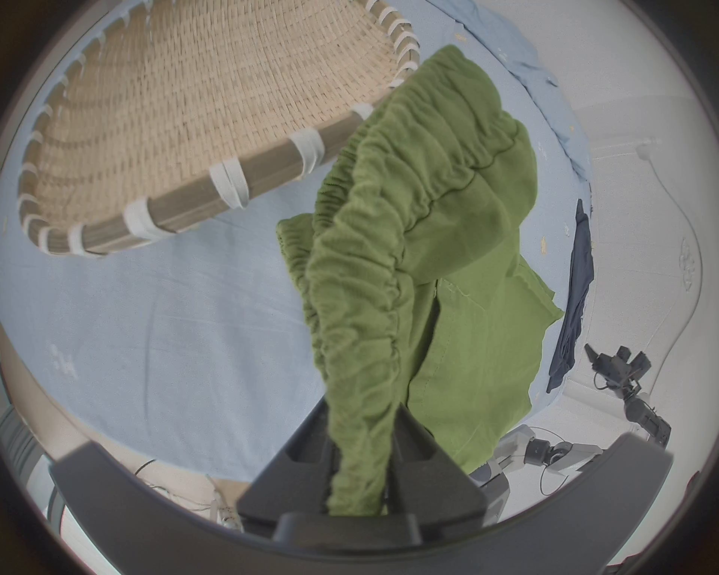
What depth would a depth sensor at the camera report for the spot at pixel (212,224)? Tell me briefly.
111mm.
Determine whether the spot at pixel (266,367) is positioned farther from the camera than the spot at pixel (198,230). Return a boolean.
true
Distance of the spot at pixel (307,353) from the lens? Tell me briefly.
147mm, roughly.
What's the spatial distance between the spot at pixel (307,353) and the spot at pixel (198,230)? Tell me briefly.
roughly 122mm
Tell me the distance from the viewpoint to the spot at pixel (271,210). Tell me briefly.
It's about 124mm away.
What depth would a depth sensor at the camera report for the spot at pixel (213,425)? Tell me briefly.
About 122mm.
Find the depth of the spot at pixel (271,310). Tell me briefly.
The spot at pixel (271,310) sits about 134mm away.
